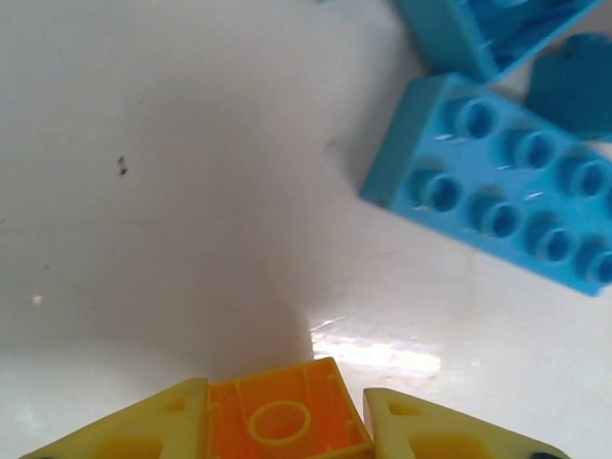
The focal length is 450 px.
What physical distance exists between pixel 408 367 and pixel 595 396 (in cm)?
7.1

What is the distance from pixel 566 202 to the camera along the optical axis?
10.6 centimetres

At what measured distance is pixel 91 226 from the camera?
101mm

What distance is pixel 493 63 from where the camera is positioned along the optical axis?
94mm

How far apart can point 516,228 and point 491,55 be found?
37mm

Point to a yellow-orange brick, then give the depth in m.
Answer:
(284, 432), 0.093 m

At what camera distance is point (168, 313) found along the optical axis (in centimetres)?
11.0

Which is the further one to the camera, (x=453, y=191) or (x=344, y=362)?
(x=344, y=362)

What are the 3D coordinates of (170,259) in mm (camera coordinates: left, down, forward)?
(33, 7, 107)

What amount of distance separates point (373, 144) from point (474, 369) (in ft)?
0.247

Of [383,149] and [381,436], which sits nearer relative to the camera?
[381,436]

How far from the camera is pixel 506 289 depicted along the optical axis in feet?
0.432

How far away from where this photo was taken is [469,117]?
0.314 ft

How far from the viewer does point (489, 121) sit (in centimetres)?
9.5

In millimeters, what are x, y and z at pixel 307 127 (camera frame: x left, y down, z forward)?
(0, -24, 108)

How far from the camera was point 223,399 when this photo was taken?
0.091m

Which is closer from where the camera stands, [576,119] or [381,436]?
[381,436]

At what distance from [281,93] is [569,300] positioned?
0.106 m
